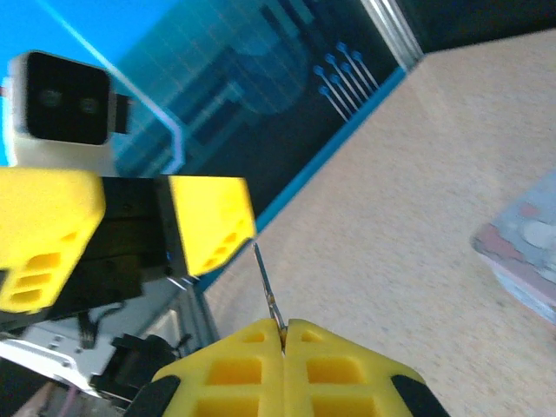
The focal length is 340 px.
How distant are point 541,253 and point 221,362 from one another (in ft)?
0.85

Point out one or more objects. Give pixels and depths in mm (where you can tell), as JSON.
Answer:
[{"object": "key", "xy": [268, 281]}, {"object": "desk", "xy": [417, 174], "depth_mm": 503}]

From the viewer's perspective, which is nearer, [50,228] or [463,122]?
[50,228]

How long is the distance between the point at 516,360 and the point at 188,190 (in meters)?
0.29

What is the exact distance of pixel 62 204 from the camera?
101mm

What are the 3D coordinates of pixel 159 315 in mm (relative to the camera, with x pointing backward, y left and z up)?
(-766, 271, -235)

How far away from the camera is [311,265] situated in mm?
530

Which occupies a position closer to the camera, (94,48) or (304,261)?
(304,261)

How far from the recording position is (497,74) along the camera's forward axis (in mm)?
534

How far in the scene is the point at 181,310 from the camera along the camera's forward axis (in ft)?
2.34

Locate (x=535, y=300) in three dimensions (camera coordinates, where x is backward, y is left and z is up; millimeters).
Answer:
(-240, -183, -63)

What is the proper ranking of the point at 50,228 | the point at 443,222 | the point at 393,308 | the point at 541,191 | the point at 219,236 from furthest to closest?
the point at 443,222 → the point at 393,308 → the point at 541,191 → the point at 219,236 → the point at 50,228

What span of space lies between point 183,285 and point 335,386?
2.481ft

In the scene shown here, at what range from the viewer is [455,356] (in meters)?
0.30

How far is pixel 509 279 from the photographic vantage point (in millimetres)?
260

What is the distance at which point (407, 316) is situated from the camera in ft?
1.19

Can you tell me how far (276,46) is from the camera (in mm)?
705

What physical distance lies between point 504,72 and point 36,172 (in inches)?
24.97
